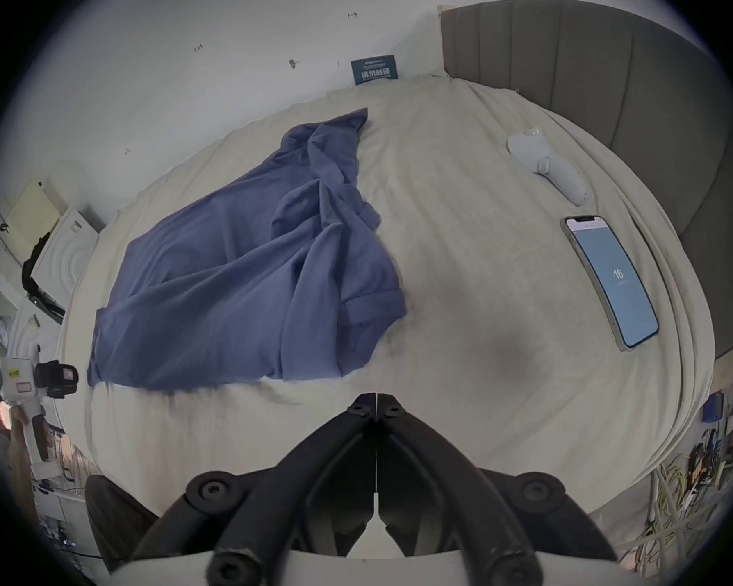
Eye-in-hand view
<question>Work out how far the surface at [536, 200] is from the camera's viewpoint.
1) 35.6 cm
2) 19.3 cm</question>
<answer>2)</answer>
<question>Please report the distance between the lens and the surface at [217, 234].
1) 16.9 cm
2) 10.8 cm
3) 26.3 cm</question>
<answer>3)</answer>
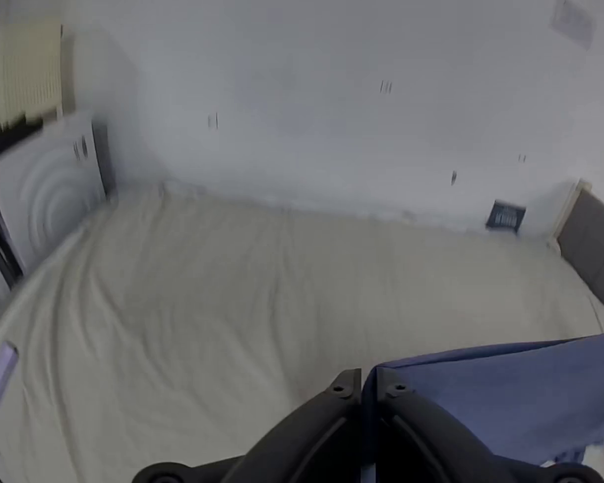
<question>Work out how far the surface at [591, 205] is from the camera's viewpoint.
1) 69.6 cm
2) 145.9 cm
3) 33.2 cm</question>
<answer>1)</answer>
<question>Please report the distance between the lens and the surface at [540, 60].
1) 119.6 cm
2) 63.3 cm</question>
<answer>2)</answer>
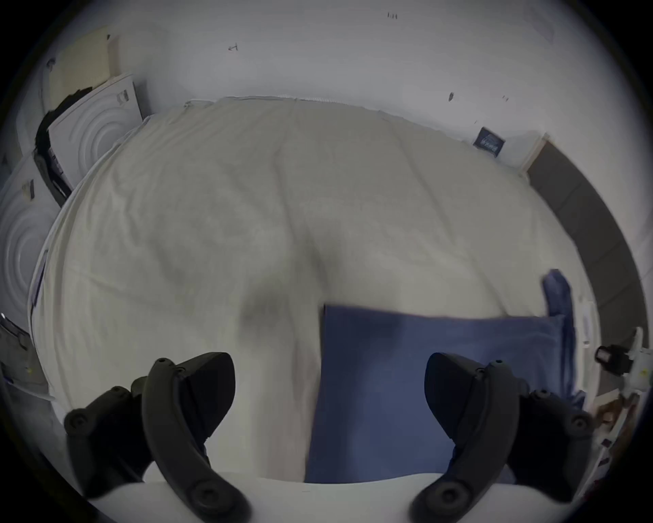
<question>Work out how far the surface at [300, 204] is from the camera's viewpoint.
1) 42.3 cm
2) 147.9 cm
3) 22.6 cm
4) 79.1 cm</question>
<answer>3)</answer>
<question>Please report the distance between the lens and the surface at [195, 132].
1) 32.9 cm
2) 57.0 cm
3) 170.2 cm
4) 98.5 cm</question>
<answer>1)</answer>
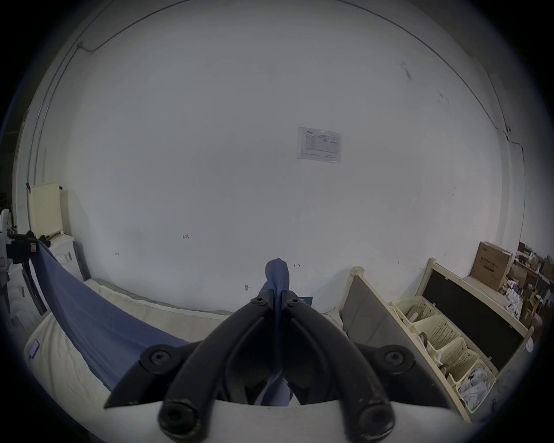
<question>Work out how far the surface at [230, 227] is from the camera's viewpoint.
1) 113.2 cm
2) 79.9 cm</question>
<answer>2)</answer>
<question>Please report the distance between the lens and the surface at [221, 234].
1) 149.9 cm
2) 279.6 cm
3) 521.5 cm
4) 80.4 cm</question>
<answer>4)</answer>
